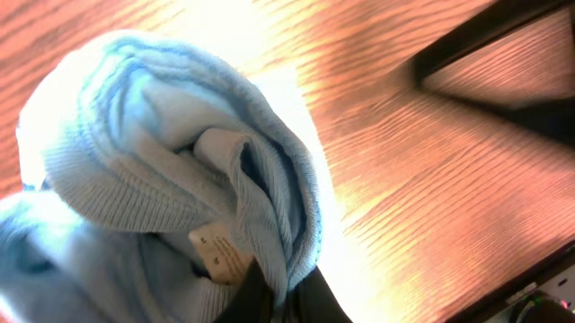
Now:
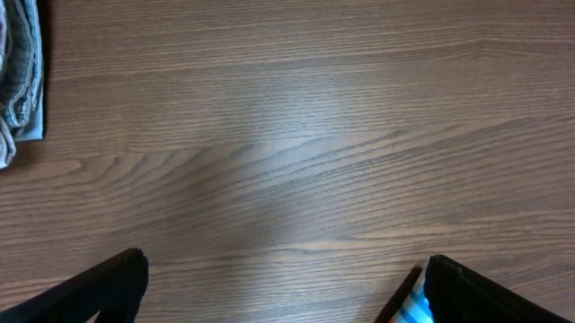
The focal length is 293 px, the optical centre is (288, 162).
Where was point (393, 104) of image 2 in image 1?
out of view
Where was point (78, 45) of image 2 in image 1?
out of view
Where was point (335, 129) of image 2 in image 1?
out of view
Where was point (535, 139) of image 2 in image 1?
out of view
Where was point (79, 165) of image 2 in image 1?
out of view
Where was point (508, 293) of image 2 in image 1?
on the gripper
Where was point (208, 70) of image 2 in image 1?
out of view
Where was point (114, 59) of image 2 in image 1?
out of view
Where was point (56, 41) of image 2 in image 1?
out of view
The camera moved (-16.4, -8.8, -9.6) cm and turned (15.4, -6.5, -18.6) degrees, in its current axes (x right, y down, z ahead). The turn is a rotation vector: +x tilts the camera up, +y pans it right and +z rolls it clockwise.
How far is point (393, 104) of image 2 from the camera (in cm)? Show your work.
Same point in image 1: out of view, so can't triangulate
Depth by eye ≈ 35.1 cm
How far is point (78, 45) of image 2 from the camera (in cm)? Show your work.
Same point in image 1: out of view, so can't triangulate
Depth by eye ≈ 31.4 cm
